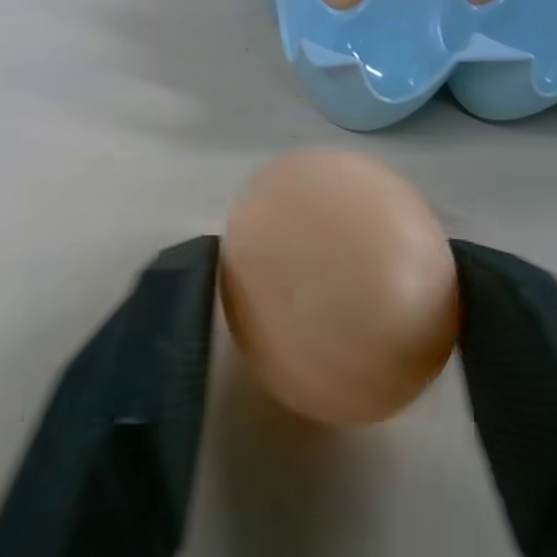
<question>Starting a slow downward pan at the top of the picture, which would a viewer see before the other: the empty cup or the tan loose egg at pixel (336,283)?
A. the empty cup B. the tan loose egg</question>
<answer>A</answer>
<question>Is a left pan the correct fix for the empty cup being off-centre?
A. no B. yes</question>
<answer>A</answer>
